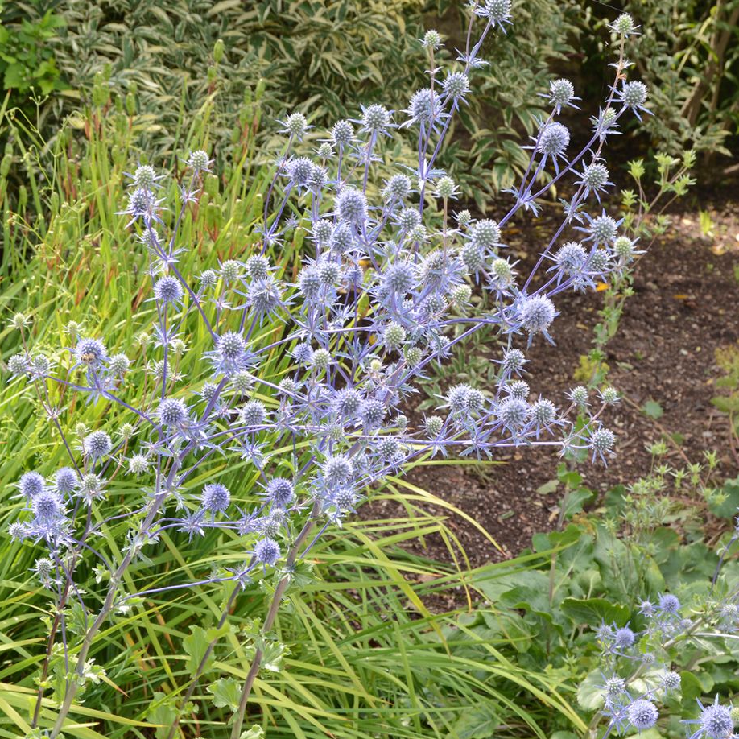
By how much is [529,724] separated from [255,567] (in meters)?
1.30

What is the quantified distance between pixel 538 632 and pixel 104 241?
196cm

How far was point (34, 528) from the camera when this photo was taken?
75.3 inches

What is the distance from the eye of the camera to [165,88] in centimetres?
499

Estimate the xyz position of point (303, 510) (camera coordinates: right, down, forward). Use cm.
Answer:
(-18, 37, 258)

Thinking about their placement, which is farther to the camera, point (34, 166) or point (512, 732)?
point (34, 166)

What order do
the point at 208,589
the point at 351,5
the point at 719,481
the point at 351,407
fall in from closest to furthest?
the point at 351,407, the point at 208,589, the point at 719,481, the point at 351,5

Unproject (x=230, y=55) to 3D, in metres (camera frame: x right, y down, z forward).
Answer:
(-0.76, -1.72, 5.36)

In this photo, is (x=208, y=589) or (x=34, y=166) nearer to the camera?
(x=208, y=589)

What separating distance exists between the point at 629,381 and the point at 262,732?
11.4ft

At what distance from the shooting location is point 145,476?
2.89 m

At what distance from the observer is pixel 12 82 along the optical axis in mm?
4635

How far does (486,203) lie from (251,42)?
177cm

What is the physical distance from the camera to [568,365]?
5.09m

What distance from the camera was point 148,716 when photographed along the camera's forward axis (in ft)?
7.95

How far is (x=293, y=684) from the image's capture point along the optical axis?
96.6 inches

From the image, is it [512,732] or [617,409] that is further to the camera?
[617,409]

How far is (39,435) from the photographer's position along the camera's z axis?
2824 millimetres

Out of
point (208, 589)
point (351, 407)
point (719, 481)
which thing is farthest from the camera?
point (719, 481)

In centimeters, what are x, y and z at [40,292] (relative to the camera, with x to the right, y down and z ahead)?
(-116, -27, 346)

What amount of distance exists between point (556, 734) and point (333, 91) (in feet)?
12.1

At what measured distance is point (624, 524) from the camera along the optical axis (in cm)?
402

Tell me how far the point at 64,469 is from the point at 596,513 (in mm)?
2612
